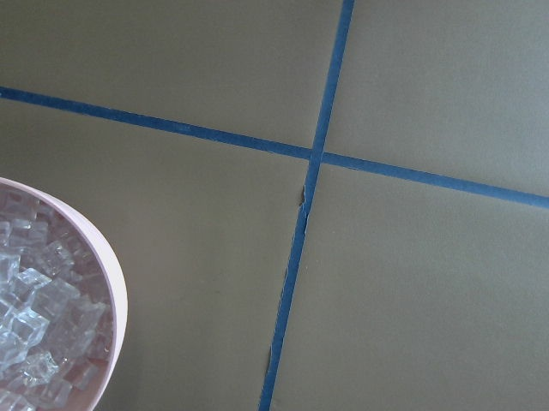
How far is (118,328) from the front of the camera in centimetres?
27.5

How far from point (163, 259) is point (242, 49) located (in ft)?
0.666

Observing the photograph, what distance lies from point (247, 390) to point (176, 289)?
0.113m

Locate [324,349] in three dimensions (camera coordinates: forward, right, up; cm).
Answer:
(36.5, 4.5, -13.4)

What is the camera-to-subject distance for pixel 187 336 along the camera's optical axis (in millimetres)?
362

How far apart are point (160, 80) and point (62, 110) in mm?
92

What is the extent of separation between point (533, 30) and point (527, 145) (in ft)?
0.345

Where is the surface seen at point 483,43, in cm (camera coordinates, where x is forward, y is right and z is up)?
(35.8, 18.8, 14.6)

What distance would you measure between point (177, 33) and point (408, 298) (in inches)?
12.53

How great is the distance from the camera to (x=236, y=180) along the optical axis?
359 mm

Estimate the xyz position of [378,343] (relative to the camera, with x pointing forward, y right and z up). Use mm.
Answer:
(365, 95, -129)

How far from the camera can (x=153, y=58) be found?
35.5cm

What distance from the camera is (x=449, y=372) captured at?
36.7 centimetres

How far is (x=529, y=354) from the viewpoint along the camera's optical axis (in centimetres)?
36.7

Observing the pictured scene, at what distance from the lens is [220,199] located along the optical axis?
1.179 feet

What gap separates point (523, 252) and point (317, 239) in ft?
0.625

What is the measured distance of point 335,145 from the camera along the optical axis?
35.9cm

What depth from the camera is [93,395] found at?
270mm
